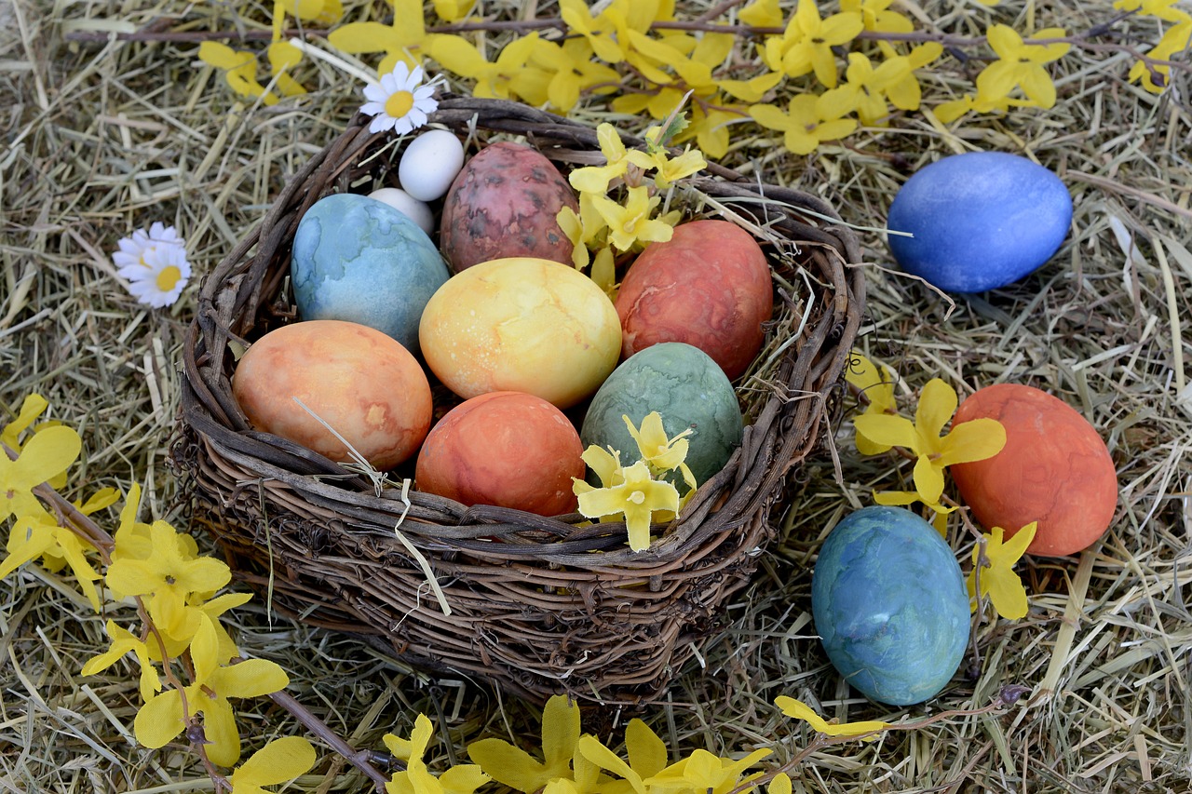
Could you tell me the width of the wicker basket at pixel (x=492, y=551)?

My estimate is 174 millimetres.

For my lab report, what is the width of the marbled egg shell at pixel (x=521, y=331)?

Probably around 38 millimetres.

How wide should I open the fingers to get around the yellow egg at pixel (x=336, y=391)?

It measures about 38 millimetres.

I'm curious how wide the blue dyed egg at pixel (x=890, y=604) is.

roughly 43 millimetres

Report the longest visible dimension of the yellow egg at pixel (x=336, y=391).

About 56 millimetres, I think.

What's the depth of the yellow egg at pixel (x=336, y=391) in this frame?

Roughly 417 millimetres from the viewpoint.

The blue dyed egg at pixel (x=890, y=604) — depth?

It's about 418 millimetres away.

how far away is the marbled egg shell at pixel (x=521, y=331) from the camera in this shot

Somewhere near 431 millimetres.

